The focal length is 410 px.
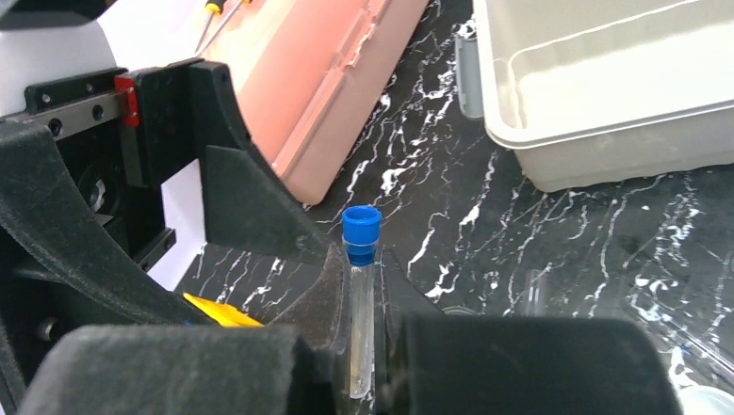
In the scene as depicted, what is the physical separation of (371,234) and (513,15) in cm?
40.4

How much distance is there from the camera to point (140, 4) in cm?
52.4

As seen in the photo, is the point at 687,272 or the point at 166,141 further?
the point at 687,272

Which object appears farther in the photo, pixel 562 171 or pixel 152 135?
pixel 562 171

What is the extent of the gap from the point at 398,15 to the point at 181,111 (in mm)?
467

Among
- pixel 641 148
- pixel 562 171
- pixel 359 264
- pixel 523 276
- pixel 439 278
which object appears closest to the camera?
pixel 359 264

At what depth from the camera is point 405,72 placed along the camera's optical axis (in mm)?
613

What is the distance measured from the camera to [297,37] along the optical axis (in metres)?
0.457

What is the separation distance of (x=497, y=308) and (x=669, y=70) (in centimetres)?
31.2

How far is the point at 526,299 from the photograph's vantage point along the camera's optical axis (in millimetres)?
402

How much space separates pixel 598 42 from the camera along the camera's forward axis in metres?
0.453

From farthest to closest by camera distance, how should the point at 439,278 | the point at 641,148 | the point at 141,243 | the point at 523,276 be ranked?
the point at 439,278 > the point at 523,276 > the point at 641,148 > the point at 141,243

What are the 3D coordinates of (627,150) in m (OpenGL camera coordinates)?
(0.219, 0.048, -0.337)

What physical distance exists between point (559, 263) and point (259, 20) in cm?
41.0

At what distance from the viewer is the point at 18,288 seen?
0.115 meters

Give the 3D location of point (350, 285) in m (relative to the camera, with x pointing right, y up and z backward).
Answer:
(-0.004, -0.020, -0.105)

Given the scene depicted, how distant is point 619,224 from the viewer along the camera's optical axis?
392 mm

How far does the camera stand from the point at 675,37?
0.430m

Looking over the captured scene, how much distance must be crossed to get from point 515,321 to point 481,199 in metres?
0.452

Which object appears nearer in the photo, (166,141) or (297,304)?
(297,304)

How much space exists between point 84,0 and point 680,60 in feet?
1.709

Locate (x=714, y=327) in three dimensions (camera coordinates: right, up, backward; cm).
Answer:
(28.4, -9.8, -32.7)

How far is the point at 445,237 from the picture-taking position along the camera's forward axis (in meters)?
0.471
